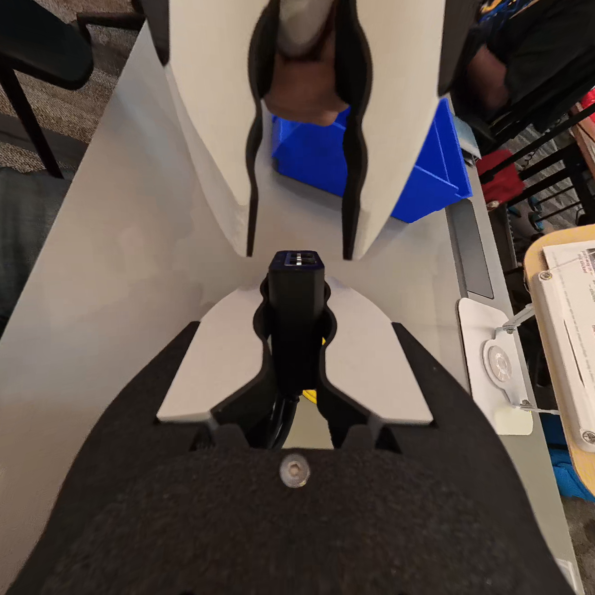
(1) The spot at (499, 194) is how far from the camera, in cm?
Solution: Approx. 211.1 cm.
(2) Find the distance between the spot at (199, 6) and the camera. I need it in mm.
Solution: Approx. 64 mm.
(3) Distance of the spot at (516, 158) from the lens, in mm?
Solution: Approx. 905 mm.
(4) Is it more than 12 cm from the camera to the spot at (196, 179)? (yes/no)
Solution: Yes.
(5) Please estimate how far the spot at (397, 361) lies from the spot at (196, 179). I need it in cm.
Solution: Approx. 30.1 cm.
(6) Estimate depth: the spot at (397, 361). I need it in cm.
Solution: Approx. 7.7 cm.
